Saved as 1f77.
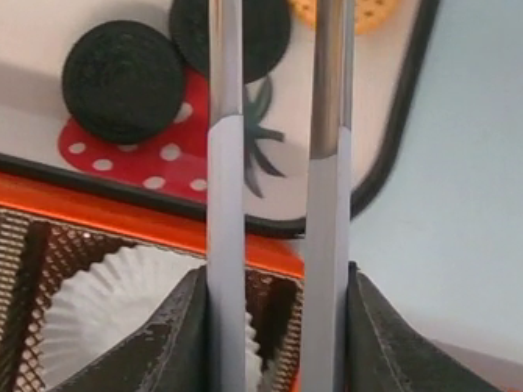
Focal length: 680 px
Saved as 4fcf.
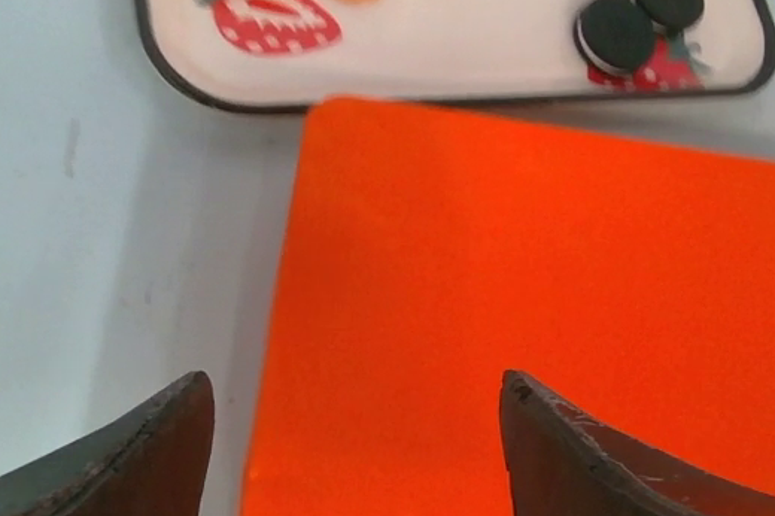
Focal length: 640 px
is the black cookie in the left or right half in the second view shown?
Right.

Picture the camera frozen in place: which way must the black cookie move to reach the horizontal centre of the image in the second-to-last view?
Right.

